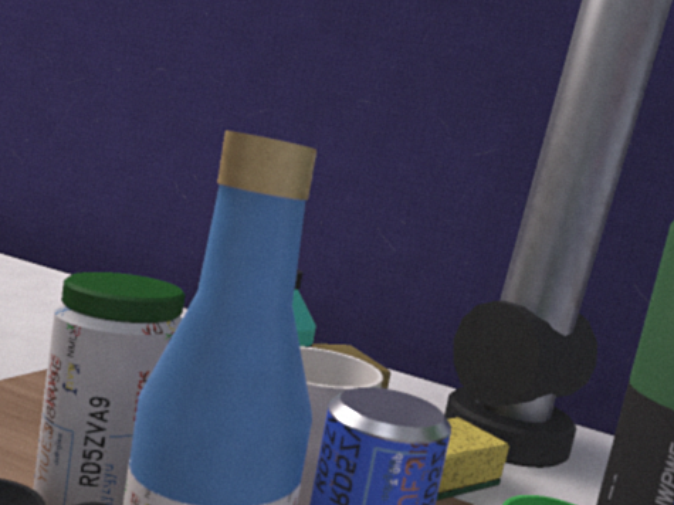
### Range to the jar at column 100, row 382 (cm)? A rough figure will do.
about 37 centimeters

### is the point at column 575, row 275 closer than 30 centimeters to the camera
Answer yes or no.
no

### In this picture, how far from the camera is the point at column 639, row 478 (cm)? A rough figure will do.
about 28 centimeters

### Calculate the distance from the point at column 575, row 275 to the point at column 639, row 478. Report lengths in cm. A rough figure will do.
about 32 centimeters

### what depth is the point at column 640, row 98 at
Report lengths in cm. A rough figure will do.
about 57 centimeters

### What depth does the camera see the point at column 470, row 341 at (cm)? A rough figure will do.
about 61 centimeters

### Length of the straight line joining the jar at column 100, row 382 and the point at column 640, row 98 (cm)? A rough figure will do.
about 49 centimeters

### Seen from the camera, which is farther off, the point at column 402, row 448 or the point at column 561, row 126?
the point at column 561, row 126

